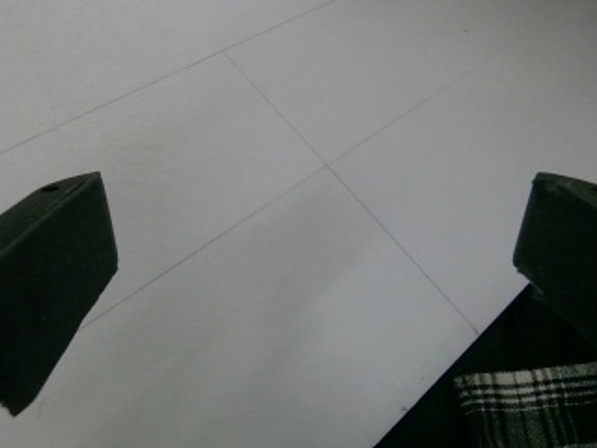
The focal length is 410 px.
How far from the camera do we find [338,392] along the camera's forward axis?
0.164 metres

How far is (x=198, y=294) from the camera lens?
0.170 m

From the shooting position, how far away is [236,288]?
0.174m

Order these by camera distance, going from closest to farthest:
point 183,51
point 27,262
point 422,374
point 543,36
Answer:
point 27,262 < point 422,374 < point 183,51 < point 543,36

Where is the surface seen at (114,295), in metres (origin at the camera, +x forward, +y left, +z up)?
(0.164, 0.076, -0.030)

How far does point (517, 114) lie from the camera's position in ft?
0.802

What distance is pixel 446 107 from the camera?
0.237 metres

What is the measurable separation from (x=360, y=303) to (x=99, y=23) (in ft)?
0.681

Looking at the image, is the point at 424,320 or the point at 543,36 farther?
the point at 543,36

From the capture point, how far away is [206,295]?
171 millimetres

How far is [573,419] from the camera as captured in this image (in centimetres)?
19.7

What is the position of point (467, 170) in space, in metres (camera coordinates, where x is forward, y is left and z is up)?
(0.220, -0.091, 0.029)

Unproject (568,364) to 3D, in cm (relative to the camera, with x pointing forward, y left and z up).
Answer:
(20.8, -13.7, -7.2)

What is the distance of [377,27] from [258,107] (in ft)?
0.337

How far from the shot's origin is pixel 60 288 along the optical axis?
0.070m

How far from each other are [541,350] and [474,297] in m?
0.055

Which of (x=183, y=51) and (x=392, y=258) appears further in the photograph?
(x=183, y=51)

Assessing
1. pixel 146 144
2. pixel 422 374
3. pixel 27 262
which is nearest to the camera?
pixel 27 262

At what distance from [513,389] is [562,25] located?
25.1 cm

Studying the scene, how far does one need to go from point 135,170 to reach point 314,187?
86 mm

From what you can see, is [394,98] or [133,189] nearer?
[133,189]

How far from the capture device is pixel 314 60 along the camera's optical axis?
0.770 feet

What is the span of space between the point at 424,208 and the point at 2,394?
0.186 meters
